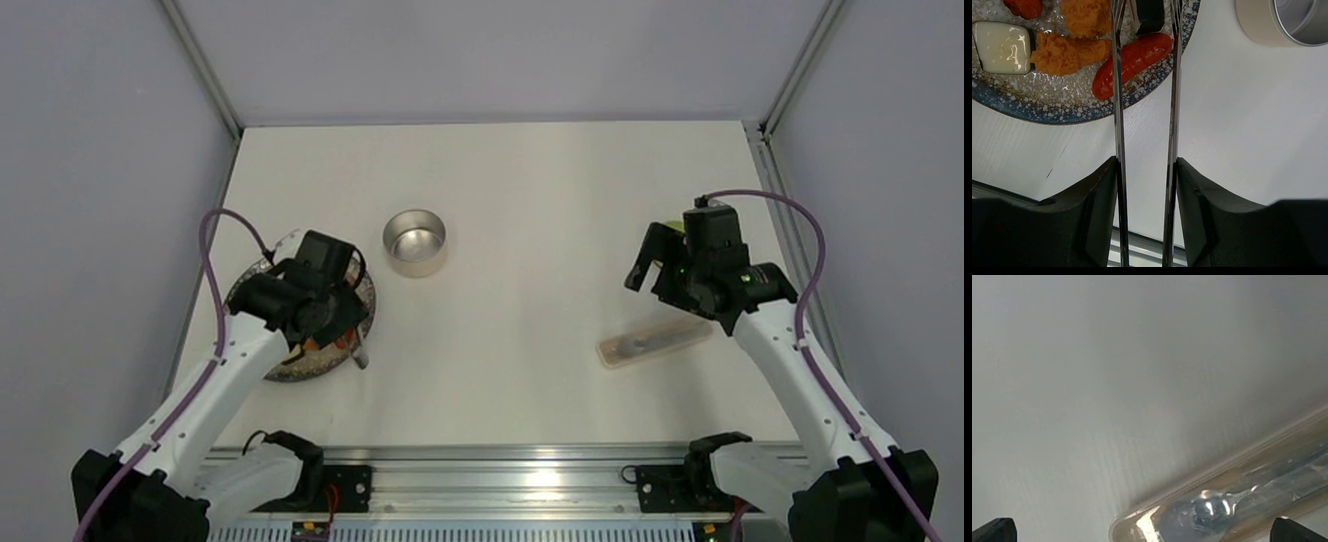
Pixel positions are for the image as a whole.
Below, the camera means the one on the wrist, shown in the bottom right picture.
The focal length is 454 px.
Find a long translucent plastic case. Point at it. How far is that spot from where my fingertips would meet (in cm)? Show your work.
Where the fingertips would meet: at (1141, 528), depth ≈ 14.9 cm
Long translucent plastic case: at (1292, 476), depth ≈ 25.6 cm
Forward = object depth − fingertip depth = 25.6 − 14.9 = 10.7 cm
Right of the fingertips ≈ 8.5 cm
Down from the fingertips ≈ -1.5 cm
Distance = √(forward² + right² + down²) = √(10.7² + 8.5² + (-1.5)²) = 13.7 cm
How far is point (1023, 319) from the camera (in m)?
0.29
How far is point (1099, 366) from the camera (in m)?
0.29
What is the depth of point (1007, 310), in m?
0.30
